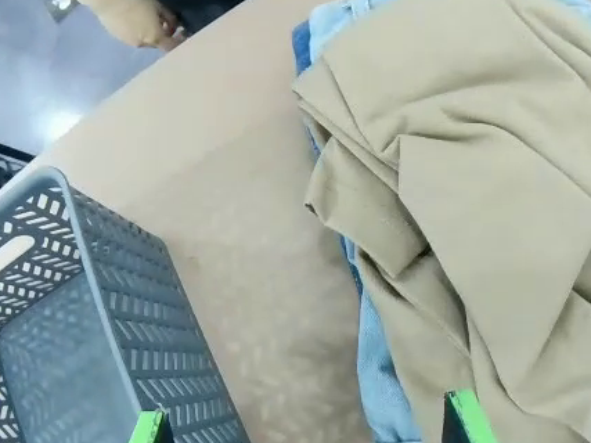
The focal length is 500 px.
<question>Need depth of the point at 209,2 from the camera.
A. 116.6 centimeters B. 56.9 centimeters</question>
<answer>B</answer>
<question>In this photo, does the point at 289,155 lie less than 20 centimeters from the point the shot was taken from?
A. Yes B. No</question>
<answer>B</answer>
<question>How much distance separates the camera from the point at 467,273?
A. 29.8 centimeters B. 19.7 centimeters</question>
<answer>B</answer>
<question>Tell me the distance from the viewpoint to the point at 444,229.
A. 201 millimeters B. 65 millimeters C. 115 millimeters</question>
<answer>A</answer>
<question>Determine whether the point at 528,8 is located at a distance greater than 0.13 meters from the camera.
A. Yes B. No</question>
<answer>A</answer>
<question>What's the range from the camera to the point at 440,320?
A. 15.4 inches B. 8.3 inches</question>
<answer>B</answer>
